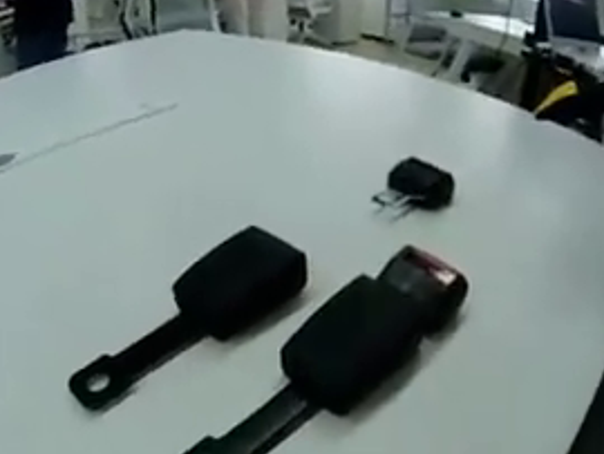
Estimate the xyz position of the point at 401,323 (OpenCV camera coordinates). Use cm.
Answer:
(5.5, 5.1, 25.1)

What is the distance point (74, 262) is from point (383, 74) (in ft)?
1.971

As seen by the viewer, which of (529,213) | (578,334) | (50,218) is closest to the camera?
(578,334)

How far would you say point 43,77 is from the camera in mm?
749

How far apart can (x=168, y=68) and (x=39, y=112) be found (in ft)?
0.787

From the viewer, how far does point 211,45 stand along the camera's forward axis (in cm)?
88.5

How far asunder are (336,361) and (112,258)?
0.184 m

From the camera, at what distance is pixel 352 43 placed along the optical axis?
158.64 inches

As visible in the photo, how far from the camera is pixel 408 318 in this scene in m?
0.254

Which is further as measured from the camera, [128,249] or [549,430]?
[128,249]

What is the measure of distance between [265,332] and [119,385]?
9.0 centimetres

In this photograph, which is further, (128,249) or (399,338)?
(128,249)

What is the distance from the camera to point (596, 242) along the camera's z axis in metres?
0.386

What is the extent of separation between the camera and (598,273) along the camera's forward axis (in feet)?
1.137

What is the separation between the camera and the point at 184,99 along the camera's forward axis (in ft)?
1.989

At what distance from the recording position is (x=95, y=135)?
1.657ft

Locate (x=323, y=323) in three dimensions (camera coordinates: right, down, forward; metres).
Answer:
(0.012, 0.050, 0.245)

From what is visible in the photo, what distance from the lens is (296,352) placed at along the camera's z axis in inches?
9.23

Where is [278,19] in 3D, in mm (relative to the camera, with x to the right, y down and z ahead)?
(-138, -1718, 3635)

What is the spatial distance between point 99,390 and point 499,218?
0.349m

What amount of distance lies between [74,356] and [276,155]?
0.938ft

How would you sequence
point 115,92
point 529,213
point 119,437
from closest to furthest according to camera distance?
point 119,437, point 529,213, point 115,92

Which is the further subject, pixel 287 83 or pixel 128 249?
pixel 287 83
